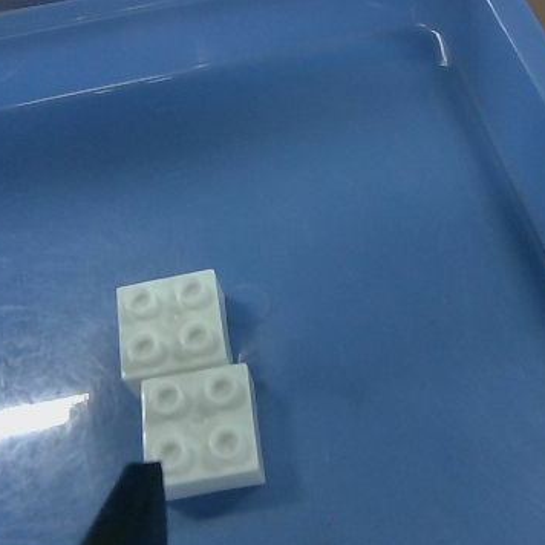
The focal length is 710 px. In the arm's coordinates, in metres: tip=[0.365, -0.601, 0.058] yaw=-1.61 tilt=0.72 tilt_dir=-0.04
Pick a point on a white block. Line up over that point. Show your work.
White block: at (196, 414)
Going straight down, the gripper lands at: (369, 529)
Gap right in the image ~ -0.049 m
Gap up in the image ~ 0.028 m
Image right, in the arm's axes = (cos(yaw), sin(yaw)) = (cos(-1.61), sin(-1.61)) = (-0.039, -0.999)
Image up, in the arm's axes = (-sin(yaw), cos(yaw)) = (0.999, -0.039)
Move = gap right * image right + gap up * image up = -0.049 * (-0.039, -0.999) + 0.028 * (0.999, -0.039) = (0.030, 0.048) m
Target = tip + move = (0.365, -0.601) + (0.030, 0.048) = (0.395, -0.553) m
Distance to move = sqrt(0.030**2 + 0.048**2) = 0.057 m
Lined up already (within 0.02 m)? 0.057 >= 0.02, so no
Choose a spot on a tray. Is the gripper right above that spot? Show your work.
Tray: at (354, 130)
Going straight down, the gripper lands at: (369, 529)
Gap right in the image ~ 0.001 m
Gap up in the image ~ 0.148 m
Image right, in the arm's axes = (cos(yaw), sin(yaw)) = (cos(-1.61), sin(-1.61)) = (-0.039, -0.999)
Image up, in the arm's axes = (-sin(yaw), cos(yaw)) = (0.999, -0.039)
Move = gap right * image right + gap up * image up = 0.001 * (-0.039, -0.999) + 0.148 * (0.999, -0.039) = (0.148, -0.007) m
Target = tip + move = (0.365, -0.601) + (0.148, -0.007) = (0.513, -0.608) m
Distance to move = sqrt(0.148**2 + (-0.007)**2) = 0.148 m
Lined up (within 0.02 m)? 0.148 >= 0.02, so no
